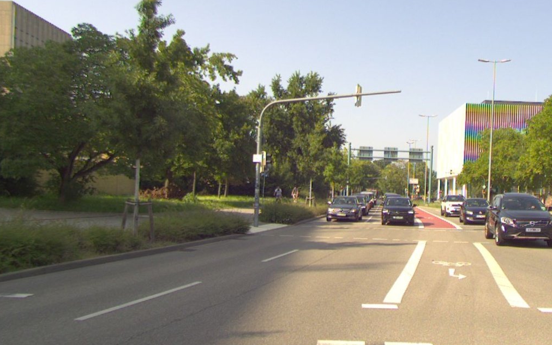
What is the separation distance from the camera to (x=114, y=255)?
1221 cm

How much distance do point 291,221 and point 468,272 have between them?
53.5ft

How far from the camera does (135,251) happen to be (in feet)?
42.5

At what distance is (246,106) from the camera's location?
128 feet

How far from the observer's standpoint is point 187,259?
12.2m

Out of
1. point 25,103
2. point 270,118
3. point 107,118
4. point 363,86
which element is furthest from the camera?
point 270,118

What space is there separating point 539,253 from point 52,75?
68.9ft

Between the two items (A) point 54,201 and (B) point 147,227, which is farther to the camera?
(A) point 54,201

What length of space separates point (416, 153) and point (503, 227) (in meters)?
54.0

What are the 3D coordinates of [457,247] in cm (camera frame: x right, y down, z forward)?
(538, 213, 1551)

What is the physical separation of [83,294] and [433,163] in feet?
212

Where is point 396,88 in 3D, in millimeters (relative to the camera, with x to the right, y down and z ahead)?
(4951, -3311, 21895)

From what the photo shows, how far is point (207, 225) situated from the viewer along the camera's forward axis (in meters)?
17.2

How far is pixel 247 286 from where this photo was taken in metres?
8.82

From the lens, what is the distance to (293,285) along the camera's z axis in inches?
348

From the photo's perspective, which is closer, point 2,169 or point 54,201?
point 2,169

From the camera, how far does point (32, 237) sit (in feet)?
34.2

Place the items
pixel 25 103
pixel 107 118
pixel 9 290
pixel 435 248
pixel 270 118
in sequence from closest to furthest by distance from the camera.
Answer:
pixel 9 290, pixel 107 118, pixel 435 248, pixel 25 103, pixel 270 118

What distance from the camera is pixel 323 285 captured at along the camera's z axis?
8.93 meters

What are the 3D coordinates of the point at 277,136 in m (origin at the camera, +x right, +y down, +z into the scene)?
(0.34, -4.93, 77.35)

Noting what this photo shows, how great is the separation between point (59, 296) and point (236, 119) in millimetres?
30866

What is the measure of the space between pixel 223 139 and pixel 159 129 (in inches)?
931

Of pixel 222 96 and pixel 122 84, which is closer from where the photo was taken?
pixel 122 84
